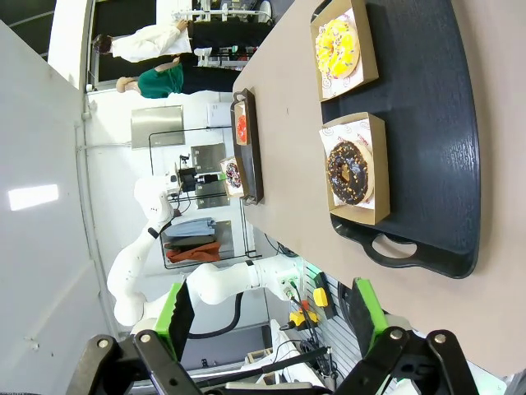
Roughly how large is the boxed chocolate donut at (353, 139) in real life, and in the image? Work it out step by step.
Physical size ~ 14.8 cm
Edge pixels: (351, 114), (359, 222)
Apparent size = sqrt((359 - 351)**2 + (222 - 114)**2) = 108 px
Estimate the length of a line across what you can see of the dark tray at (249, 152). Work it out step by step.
Physical size ~ 40.4 cm
Edge pixels: (241, 92), (252, 203)
Apparent size = sqrt((252 - 241)**2 + (203 - 92)**2) = 112 px
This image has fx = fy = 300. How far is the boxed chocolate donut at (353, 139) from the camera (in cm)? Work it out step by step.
Distance = focal length * physical size / apparent size = 300 * 14.8 / 108 = 41.1 cm
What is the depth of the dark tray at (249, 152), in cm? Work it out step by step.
Distance = focal length * physical size / apparent size = 300 * 40.4 / 112 = 108.2 cm
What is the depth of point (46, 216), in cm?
255.4
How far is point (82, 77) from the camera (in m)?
3.50
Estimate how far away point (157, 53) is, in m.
2.05
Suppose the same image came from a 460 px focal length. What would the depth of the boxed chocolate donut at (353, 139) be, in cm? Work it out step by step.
Distance = focal length * physical size / apparent size = 460 * 14.8 / 108 = 63.0 cm
